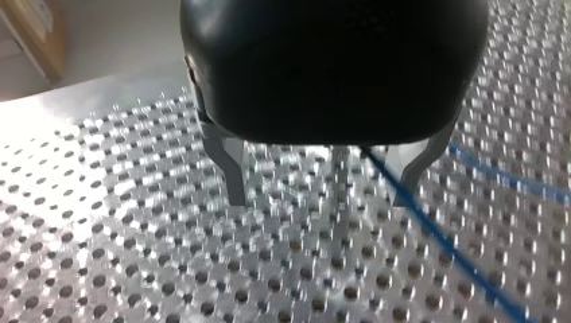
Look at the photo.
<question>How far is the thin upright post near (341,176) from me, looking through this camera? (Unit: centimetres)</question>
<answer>28.9 centimeters</answer>
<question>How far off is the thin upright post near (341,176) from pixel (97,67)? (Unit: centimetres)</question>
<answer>152.6 centimeters</answer>
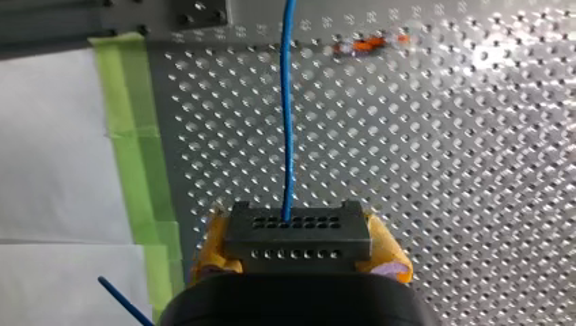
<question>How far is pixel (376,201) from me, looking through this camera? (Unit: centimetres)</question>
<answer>41.9 centimeters</answer>
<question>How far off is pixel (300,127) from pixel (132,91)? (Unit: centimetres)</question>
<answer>17.0 centimeters</answer>
